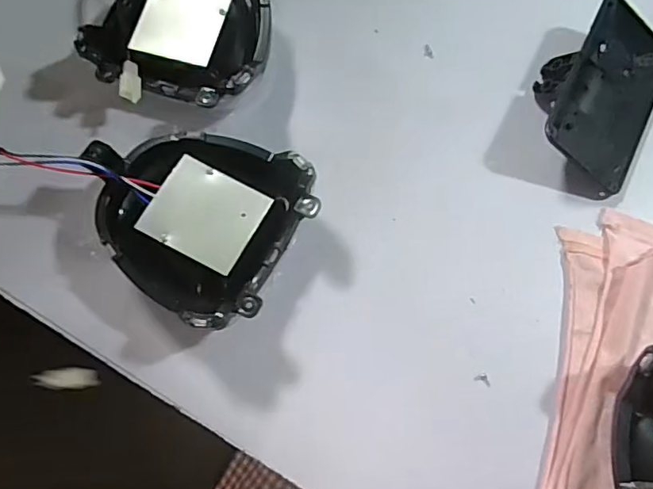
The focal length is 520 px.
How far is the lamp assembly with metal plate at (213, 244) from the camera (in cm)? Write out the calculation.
Edge pixels: (94, 210), (320, 210)
Physical size ≈ 16.2 cm
Size in pixels = 320 - 94 = 226 px
Distance from the camera = focal length · physical size / size in pixels = 520 · 16.2 / 226 = 37.3 cm
